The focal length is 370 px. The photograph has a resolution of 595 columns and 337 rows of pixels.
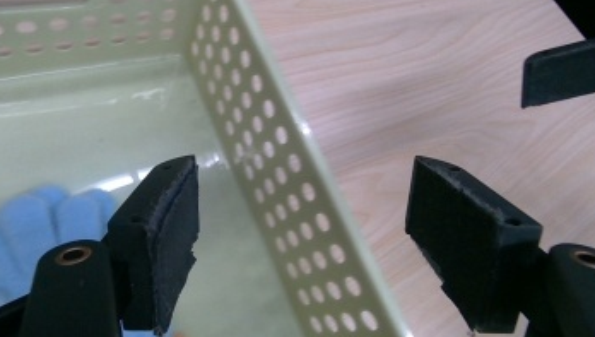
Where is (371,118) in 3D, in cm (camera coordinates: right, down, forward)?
(5.9, -4.0, 30.3)

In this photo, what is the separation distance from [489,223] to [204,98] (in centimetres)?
20.5

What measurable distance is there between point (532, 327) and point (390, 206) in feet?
0.687

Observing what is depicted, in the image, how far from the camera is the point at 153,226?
0.222 ft

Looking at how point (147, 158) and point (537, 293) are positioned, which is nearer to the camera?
point (537, 293)

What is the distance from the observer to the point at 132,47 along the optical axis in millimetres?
226

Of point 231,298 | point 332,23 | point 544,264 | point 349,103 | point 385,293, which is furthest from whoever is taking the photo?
point 332,23

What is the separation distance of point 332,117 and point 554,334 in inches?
9.21

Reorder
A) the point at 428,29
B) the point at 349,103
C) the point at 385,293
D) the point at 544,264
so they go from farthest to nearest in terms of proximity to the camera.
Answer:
the point at 428,29
the point at 349,103
the point at 385,293
the point at 544,264

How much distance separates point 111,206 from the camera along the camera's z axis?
19.2 centimetres

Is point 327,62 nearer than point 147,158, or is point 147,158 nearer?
point 147,158

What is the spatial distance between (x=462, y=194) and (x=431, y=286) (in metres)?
0.207

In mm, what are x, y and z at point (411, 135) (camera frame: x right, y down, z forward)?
(93, -27, 314)

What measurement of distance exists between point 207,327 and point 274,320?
0.038 m

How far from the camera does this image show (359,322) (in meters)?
0.167

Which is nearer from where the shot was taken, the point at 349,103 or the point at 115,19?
the point at 115,19

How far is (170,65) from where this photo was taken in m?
0.245

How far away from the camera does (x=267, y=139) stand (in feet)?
0.625

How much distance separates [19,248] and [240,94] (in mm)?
129

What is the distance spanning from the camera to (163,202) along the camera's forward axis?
2.94 inches

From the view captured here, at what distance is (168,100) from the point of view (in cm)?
23.6

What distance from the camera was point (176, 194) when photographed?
0.265ft

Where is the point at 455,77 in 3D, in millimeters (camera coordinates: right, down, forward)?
(152, -88, 366)
